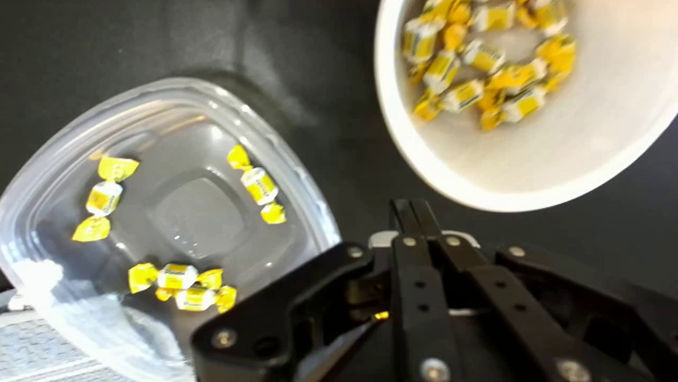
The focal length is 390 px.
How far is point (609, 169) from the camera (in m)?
0.21
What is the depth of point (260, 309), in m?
0.10
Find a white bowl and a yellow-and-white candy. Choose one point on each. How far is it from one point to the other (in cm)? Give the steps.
White bowl: at (521, 167), depth ≈ 23.2 cm
Yellow-and-white candy: at (483, 56), depth ≈ 23.0 cm
Offset across the image ≈ 7.0 cm
Depth offset = 23.2 − 23.0 = 0.2 cm
Total distance = √(offset across the image² + depth offset²) = √(7.0² + 0.2²) = 7.0 cm
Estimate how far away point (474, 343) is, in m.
0.09
